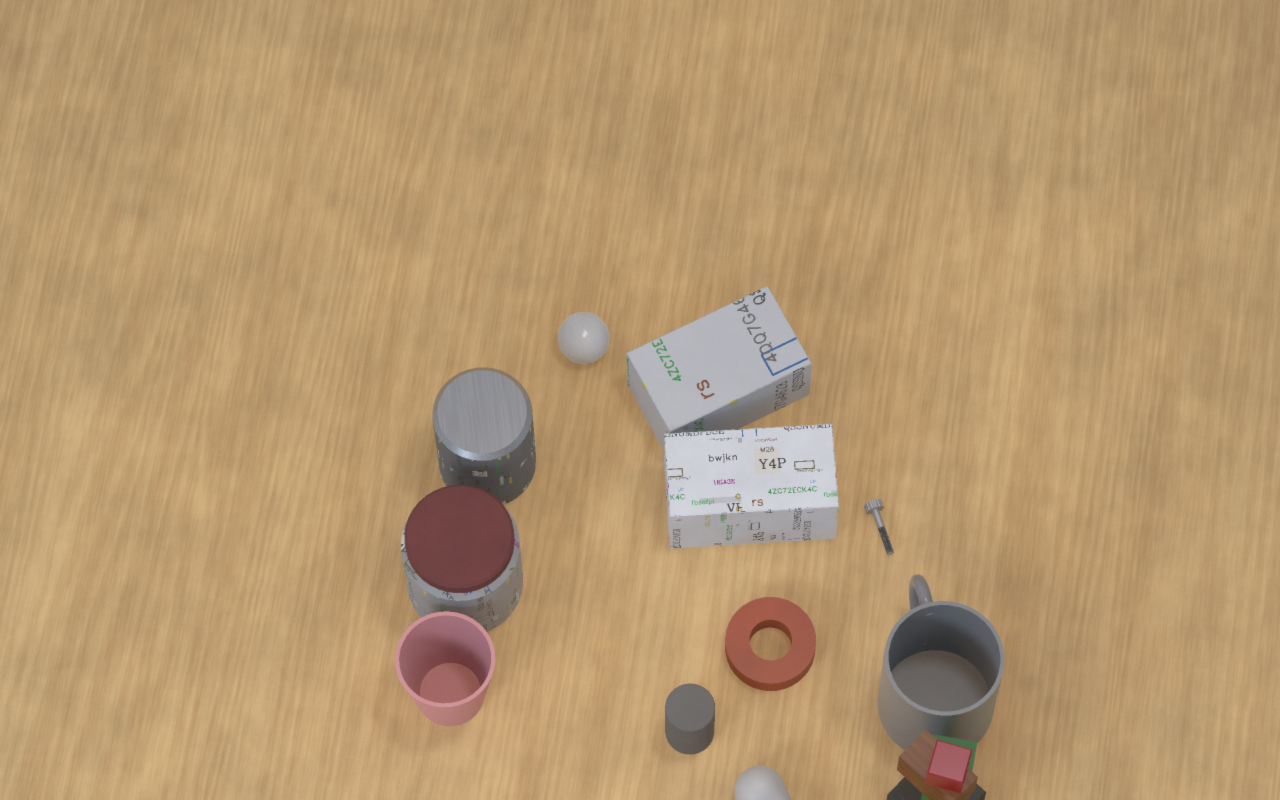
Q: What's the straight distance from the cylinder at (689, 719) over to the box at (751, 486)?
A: 0.6 ft
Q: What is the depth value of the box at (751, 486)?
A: 10.6 ft
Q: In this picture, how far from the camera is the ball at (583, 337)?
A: 10.9 ft
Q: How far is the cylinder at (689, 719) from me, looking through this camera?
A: 10.5 ft
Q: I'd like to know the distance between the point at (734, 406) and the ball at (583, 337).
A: 0.4 ft
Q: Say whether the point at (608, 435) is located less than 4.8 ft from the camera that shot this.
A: No
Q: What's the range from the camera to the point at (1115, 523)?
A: 10.8 ft
